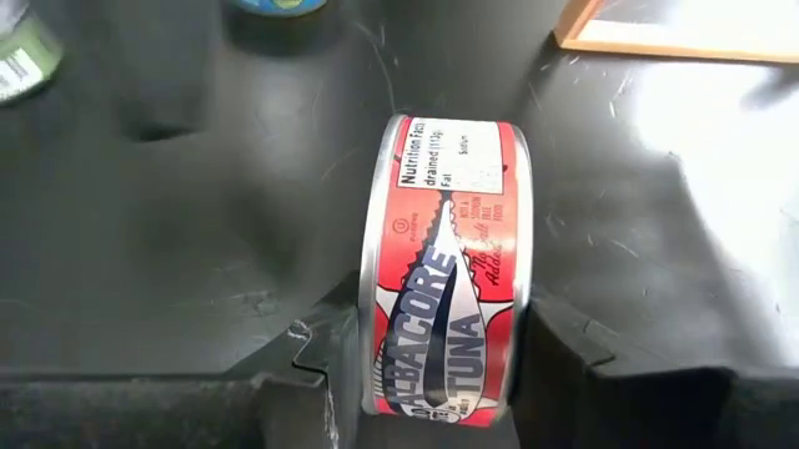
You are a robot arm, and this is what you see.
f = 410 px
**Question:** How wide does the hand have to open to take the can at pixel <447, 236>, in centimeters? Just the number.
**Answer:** 3.6

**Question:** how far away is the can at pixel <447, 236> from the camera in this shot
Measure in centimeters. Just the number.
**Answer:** 8.6

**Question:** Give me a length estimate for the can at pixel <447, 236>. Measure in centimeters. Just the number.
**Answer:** 7.3

